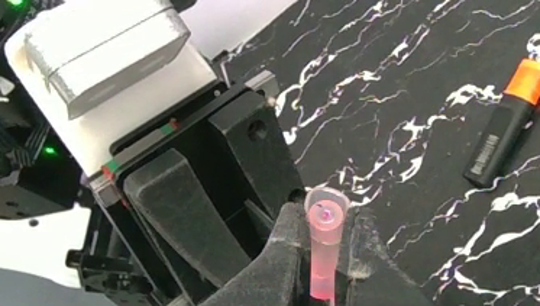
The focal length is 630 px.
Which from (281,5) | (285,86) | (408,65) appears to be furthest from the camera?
(281,5)

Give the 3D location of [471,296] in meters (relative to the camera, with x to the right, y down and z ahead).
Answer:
(0.144, 0.103, 0.433)

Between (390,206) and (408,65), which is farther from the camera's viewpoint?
(408,65)

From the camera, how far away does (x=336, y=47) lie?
63.1 centimetres

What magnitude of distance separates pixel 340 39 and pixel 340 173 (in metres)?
0.151

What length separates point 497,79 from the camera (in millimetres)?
493

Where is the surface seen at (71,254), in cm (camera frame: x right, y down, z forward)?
(-13.9, 7.2, 47.6)

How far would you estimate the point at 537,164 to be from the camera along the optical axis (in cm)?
44.1

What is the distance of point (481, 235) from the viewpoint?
17.61 inches

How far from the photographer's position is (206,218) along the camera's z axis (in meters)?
0.230

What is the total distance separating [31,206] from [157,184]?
0.145 m

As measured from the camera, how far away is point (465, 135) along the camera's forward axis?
491 mm

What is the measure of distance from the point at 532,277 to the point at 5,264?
37.3 centimetres

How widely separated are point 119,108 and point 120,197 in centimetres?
3.2

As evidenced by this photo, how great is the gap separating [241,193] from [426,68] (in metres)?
0.344

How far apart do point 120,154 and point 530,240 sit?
310 millimetres

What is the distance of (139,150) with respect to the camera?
0.745 feet

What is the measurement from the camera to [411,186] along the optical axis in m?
0.504

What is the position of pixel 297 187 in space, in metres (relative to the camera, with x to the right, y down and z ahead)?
(0.011, 0.013, 0.244)

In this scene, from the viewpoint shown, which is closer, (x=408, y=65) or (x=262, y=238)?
(x=262, y=238)

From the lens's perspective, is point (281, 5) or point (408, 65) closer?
point (408, 65)

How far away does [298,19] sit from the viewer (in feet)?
2.250

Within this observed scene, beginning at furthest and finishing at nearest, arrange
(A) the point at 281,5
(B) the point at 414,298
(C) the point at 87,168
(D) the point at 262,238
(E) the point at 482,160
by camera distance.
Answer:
1. (A) the point at 281,5
2. (E) the point at 482,160
3. (D) the point at 262,238
4. (C) the point at 87,168
5. (B) the point at 414,298
